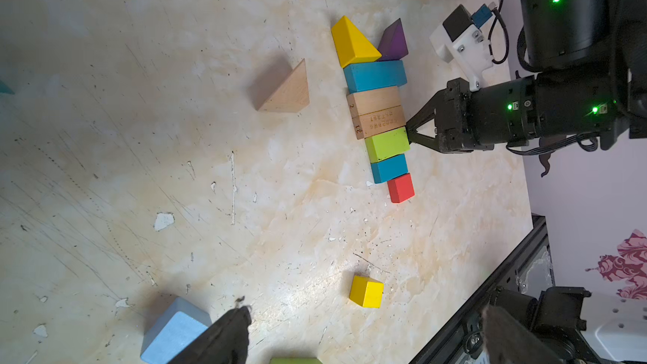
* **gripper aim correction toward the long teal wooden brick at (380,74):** 0.023 m right and 0.059 m up
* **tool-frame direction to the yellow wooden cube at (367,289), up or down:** down
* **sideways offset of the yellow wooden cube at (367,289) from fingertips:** 0.007 m right
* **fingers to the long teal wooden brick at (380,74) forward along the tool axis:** 0.265 m
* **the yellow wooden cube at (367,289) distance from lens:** 0.268 m
